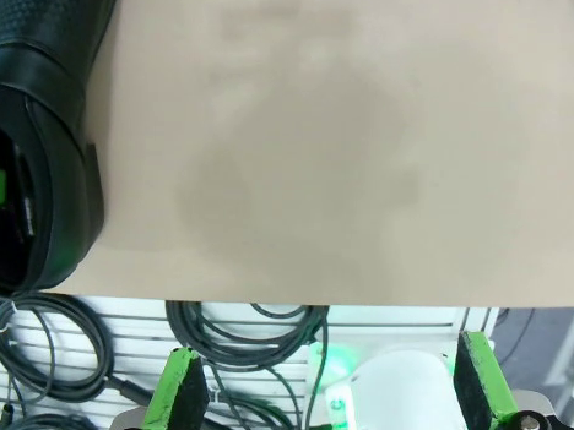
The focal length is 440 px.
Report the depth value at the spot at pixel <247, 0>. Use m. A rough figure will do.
0.25
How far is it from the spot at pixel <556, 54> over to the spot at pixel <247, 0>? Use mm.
210
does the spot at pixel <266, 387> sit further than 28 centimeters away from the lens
Yes
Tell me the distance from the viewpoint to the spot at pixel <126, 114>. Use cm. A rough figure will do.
27
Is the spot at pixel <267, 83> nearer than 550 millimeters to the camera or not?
Yes
